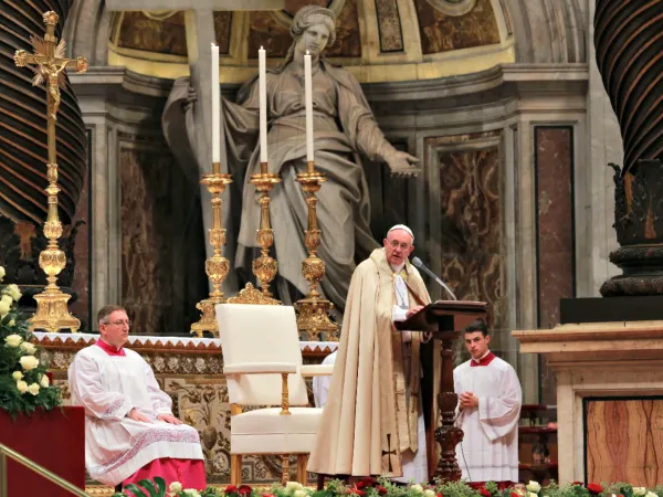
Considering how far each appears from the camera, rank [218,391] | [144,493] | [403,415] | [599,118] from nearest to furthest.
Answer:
[144,493] → [403,415] → [218,391] → [599,118]

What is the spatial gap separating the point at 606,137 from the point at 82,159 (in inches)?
182

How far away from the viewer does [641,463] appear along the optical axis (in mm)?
15538

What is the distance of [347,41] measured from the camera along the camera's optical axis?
26125 mm

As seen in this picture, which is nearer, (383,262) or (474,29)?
(383,262)

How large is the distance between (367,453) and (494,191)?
30.4ft

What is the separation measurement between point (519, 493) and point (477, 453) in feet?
16.4

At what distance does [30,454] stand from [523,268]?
11.8 metres

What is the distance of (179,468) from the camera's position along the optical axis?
16.3 meters

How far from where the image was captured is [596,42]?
57.1ft

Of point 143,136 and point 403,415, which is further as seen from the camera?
point 143,136

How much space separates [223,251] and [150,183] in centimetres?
129

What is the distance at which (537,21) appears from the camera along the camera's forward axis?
79.6 feet

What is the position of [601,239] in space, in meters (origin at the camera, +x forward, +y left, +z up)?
(23.64, -1.69, 0.06)

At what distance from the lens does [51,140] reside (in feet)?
62.0

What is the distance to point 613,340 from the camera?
1562cm

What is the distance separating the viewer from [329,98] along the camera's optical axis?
24.5 m

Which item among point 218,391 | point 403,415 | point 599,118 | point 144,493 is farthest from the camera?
point 599,118

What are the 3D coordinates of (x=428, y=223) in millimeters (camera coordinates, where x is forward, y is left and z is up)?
(25547, -655, 169)

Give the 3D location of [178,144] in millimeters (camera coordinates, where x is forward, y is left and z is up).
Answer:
(24516, 995, 679)

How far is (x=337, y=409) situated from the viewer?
16.2m

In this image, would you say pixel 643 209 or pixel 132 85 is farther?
pixel 132 85

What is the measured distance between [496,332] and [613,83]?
25.3ft
